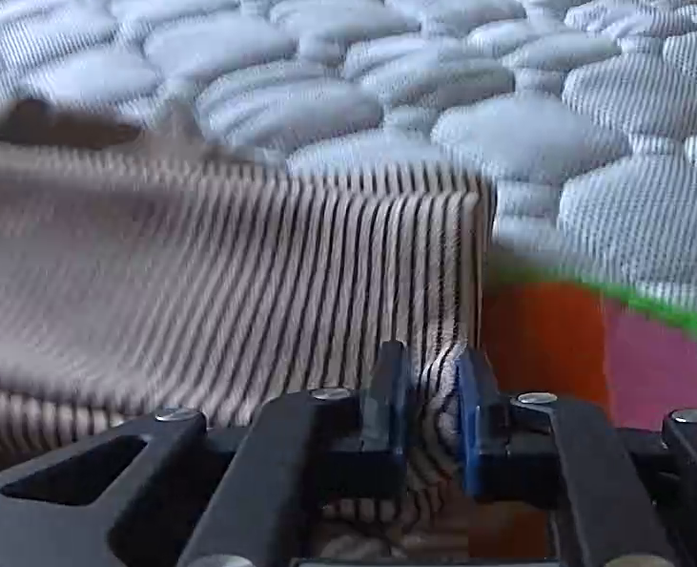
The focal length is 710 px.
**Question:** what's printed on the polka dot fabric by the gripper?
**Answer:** the fabric by the gripper isn't polka dot, it has thin dark stripes.

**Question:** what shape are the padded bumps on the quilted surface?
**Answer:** they're rounded, pebble-like shapes.

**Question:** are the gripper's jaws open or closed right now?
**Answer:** they're slightly open, with a bit of cloth between them.

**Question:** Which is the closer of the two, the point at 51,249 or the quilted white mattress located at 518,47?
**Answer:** the point at 51,249

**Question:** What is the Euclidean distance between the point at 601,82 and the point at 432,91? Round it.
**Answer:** ~3 inches

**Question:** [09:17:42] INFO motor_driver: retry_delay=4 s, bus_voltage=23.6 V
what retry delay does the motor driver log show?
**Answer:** the log shows a retry delay of 4 s.

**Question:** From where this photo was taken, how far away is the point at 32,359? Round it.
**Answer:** ~6 inches

